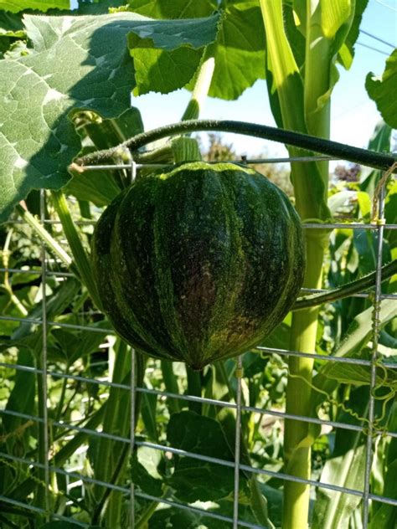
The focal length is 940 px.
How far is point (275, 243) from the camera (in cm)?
85.0
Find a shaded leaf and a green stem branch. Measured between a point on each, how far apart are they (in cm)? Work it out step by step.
Shaded leaf: at (197, 469), depth ≈ 102.7 cm
Green stem branch: at (75, 245), depth ≈ 99.4 cm
Gap in the image plane ≈ 27.6 cm
Depth gap = 102.7 - 99.4 = 3.3 cm
Distance = sqrt(gap in the image plane^2 + depth gap^2) = sqrt(27.6^2 + 3.3^2) = 27.8 cm
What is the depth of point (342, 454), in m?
1.075
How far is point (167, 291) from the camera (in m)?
0.841
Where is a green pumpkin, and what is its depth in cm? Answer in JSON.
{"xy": [198, 262], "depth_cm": 82.8}
